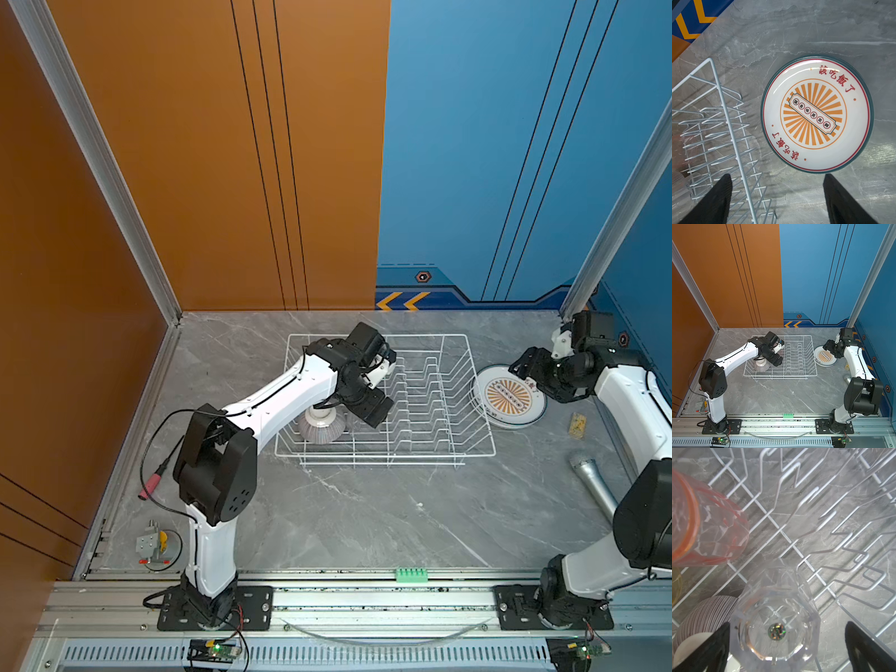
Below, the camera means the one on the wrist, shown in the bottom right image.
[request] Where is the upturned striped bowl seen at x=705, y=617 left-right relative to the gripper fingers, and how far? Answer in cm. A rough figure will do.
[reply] Close to 9 cm left.
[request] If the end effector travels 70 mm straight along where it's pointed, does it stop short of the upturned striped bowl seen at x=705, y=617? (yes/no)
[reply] no
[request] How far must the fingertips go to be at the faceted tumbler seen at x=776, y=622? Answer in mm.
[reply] 11 mm in a straight line.
